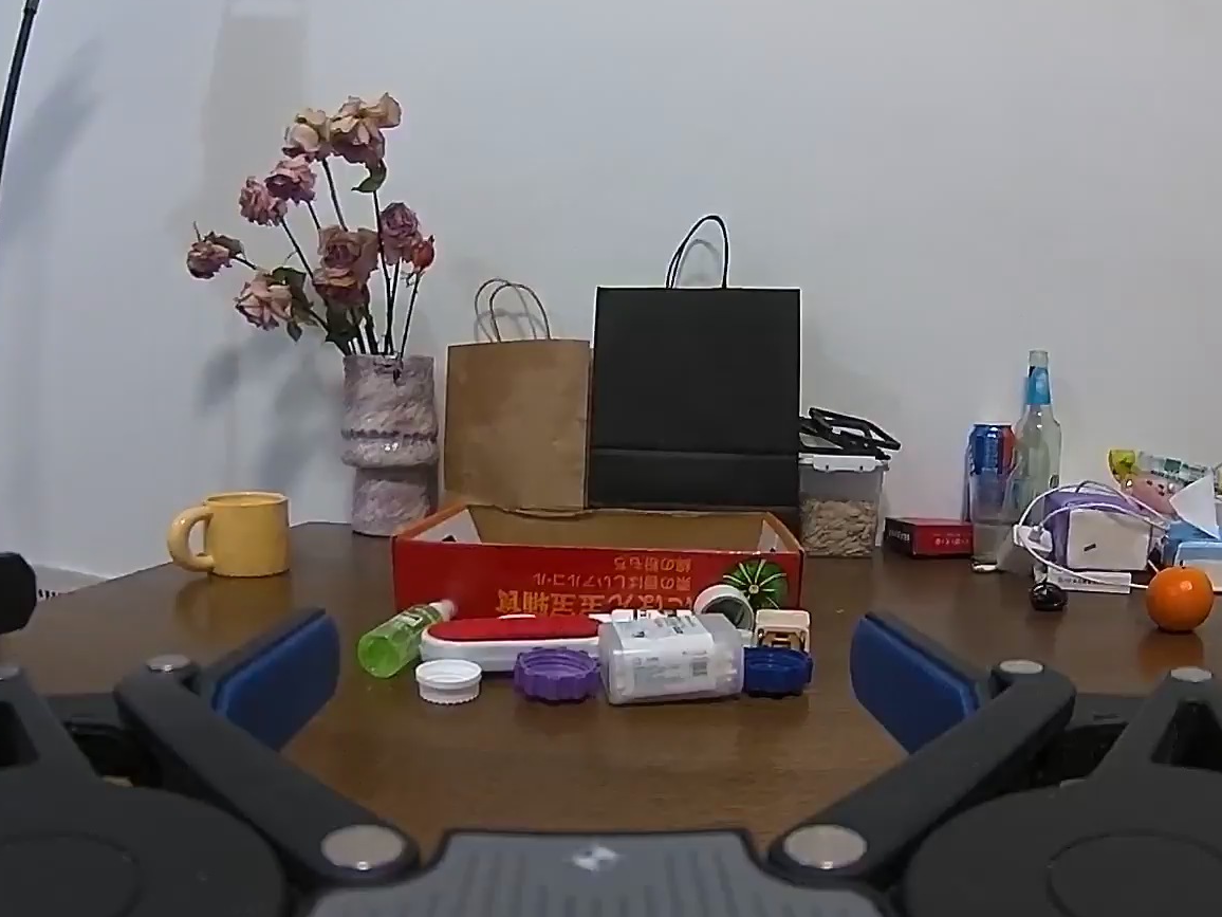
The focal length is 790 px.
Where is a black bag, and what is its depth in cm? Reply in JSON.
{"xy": [692, 370], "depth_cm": 94.8}
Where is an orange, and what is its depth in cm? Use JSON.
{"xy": [1180, 594], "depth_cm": 52.9}
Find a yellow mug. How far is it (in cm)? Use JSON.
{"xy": [246, 528], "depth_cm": 74.4}
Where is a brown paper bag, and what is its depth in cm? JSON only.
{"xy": [517, 399], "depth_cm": 103.6}
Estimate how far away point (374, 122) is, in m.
0.81
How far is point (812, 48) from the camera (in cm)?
101.2
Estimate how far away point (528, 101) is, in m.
1.08
